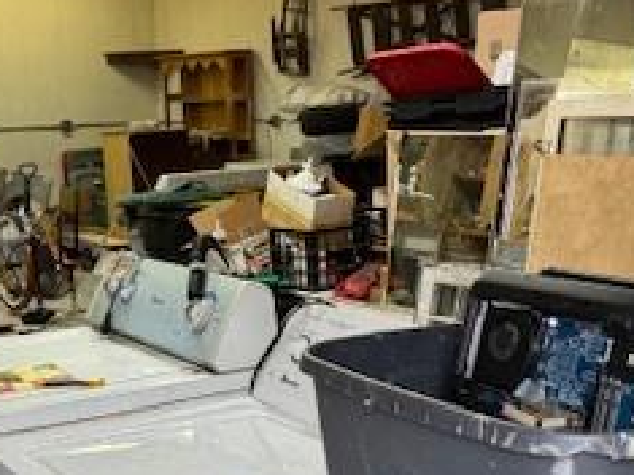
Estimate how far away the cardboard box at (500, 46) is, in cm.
455.5
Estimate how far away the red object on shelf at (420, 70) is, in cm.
341.4
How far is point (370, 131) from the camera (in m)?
5.172
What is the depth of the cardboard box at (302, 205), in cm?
393.9
